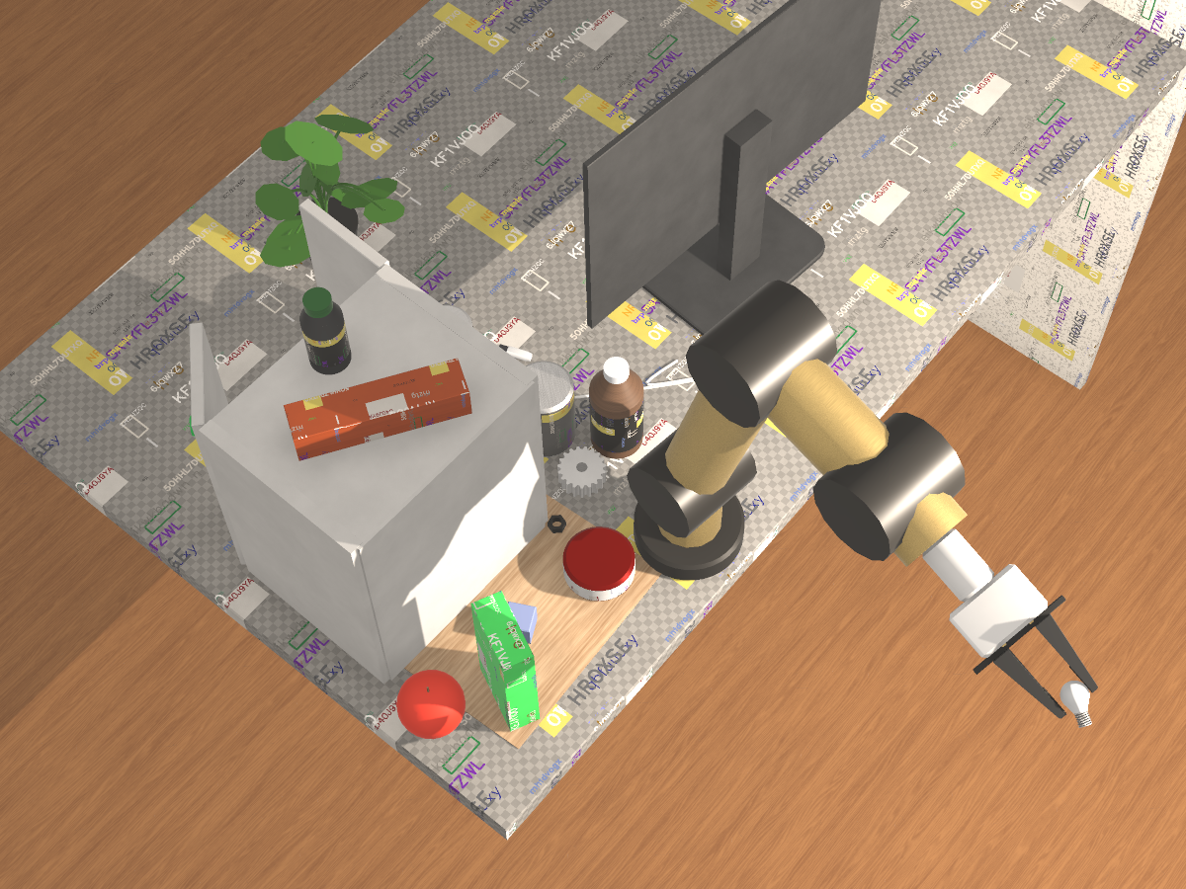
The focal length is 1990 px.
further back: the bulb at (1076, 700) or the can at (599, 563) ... The can
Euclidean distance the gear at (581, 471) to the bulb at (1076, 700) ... 0.8 m
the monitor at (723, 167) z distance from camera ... 2.4 m
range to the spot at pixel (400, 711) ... 2.2 m
